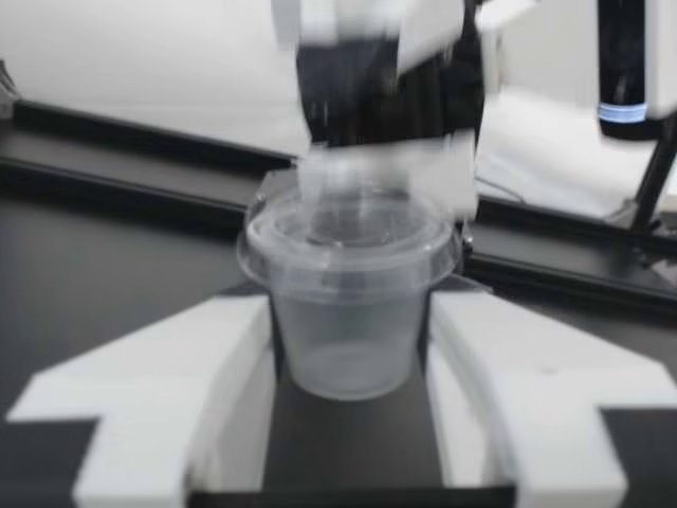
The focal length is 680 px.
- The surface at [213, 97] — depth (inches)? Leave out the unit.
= 32.5
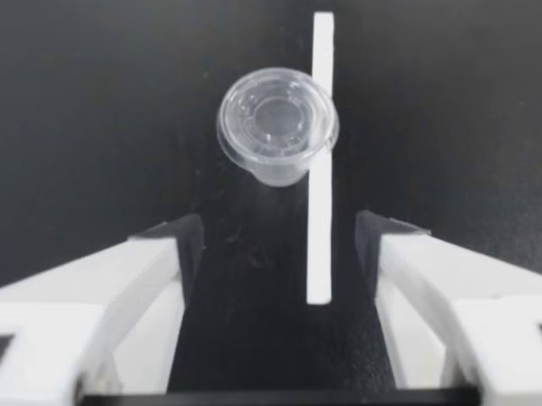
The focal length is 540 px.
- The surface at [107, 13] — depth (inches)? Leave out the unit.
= 10.5
